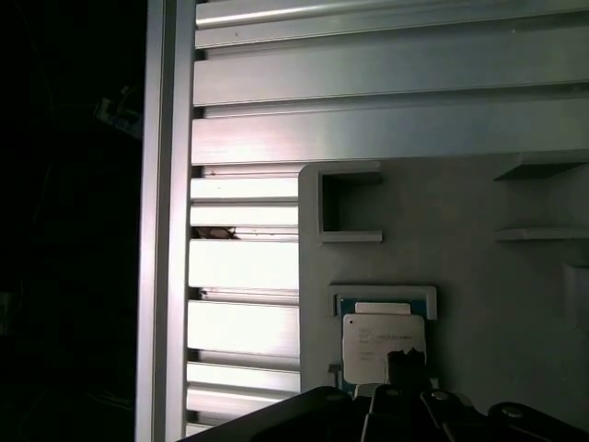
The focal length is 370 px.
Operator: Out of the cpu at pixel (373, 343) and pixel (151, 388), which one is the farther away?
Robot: Pixel (151, 388)
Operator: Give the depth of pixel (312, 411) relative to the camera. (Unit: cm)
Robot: About 9.7 centimetres
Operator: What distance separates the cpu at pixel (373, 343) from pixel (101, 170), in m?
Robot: About 1.258 metres
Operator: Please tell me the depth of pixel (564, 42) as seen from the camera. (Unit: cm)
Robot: About 18.3 centimetres
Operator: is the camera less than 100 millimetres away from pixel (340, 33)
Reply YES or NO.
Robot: NO
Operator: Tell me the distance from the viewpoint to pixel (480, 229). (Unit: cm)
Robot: About 18.5 centimetres
